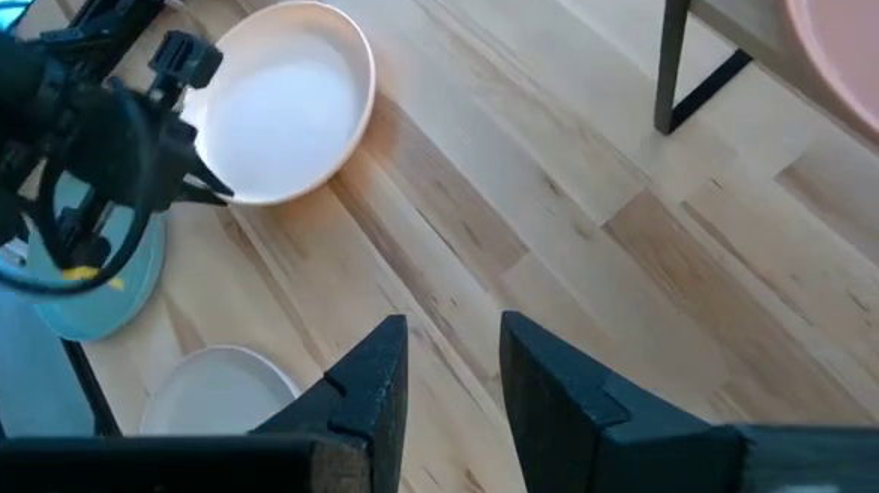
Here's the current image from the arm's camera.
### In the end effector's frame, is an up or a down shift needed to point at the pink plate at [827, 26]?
up

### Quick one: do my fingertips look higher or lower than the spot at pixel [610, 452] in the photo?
higher

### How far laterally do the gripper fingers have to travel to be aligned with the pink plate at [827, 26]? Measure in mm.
133 mm to the right

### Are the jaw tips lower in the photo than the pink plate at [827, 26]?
yes

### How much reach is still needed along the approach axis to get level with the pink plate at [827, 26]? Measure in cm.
8.7 cm

